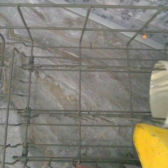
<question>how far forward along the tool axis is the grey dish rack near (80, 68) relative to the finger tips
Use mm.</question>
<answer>Close to 248 millimeters.</answer>
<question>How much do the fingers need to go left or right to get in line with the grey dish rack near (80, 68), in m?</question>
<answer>About 0.036 meters right.</answer>
